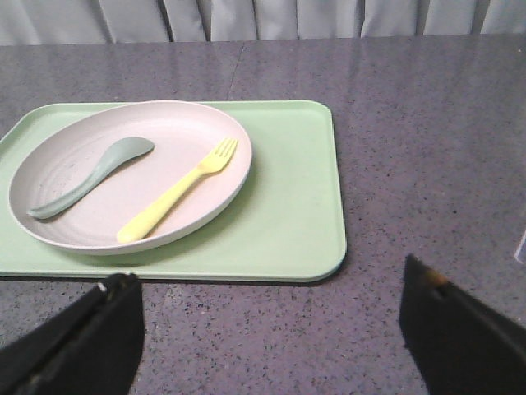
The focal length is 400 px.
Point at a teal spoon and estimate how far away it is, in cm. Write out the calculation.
Pixel: (126, 148)
Edge pixels: (33, 216), (144, 138)
Apparent span = √((144 − 33)² + (216 − 138)²) = 136 px
Physical span ≈ 13.4 cm
Distance from the camera = focal length × physical span / apparent span = 400 × 13.4 / 136 = 39.4 cm
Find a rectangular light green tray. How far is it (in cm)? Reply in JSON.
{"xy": [282, 234], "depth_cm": 34.4}
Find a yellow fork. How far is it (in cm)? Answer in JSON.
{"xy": [214, 162], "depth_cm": 41.4}
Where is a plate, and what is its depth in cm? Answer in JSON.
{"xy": [185, 129], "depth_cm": 45.9}
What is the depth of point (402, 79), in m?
0.549
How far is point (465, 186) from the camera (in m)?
0.381
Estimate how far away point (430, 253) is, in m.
0.325
